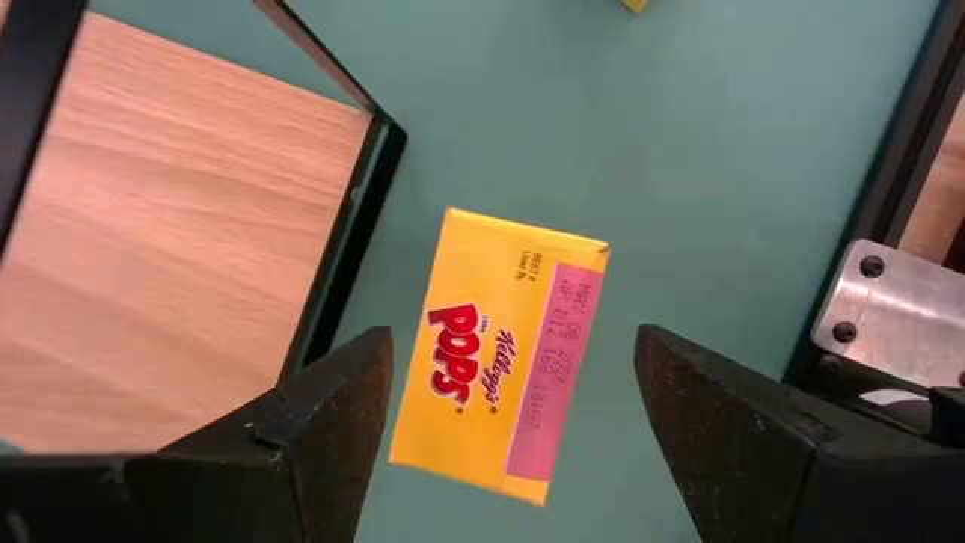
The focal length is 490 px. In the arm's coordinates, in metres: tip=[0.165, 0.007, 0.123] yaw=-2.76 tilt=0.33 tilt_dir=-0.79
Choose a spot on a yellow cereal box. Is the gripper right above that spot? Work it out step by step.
Yellow cereal box: pixel (502, 352)
Spot straight below the gripper: (528, 343)
Offset right in the image ≈ -0.006 m
Offset up in the image ≈ -0.002 m
Image right, in the arm's axes = (cos(yaw), sin(yaw)) = (cos(-2.76), sin(-2.76)) = (-0.928, -0.372)
Image up, in the arm's axes = (-sin(yaw), cos(yaw)) = (0.372, -0.928)
Move = offset right * image right + offset up * image up = -0.006 * (-0.928, -0.372) + (-0.002) * (0.372, -0.928) = (0.005, 0.004) m
Target = tip + move = (0.165, 0.007) + (0.005, 0.004) = (0.170, 0.011) m
Length of the move = sqrt(0.005^2 + 0.004^2) = 0.006 m
Lined up (within 0.02 m)? 0.006 < 0.02, so yes
